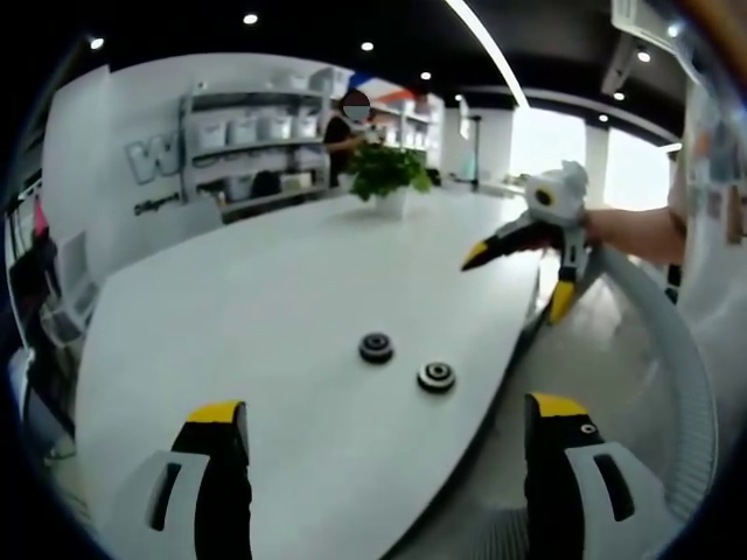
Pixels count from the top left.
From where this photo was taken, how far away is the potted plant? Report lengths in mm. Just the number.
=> 850
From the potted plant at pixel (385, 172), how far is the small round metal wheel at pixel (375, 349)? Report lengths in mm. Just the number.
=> 747
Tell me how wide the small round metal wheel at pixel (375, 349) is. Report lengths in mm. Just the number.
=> 42
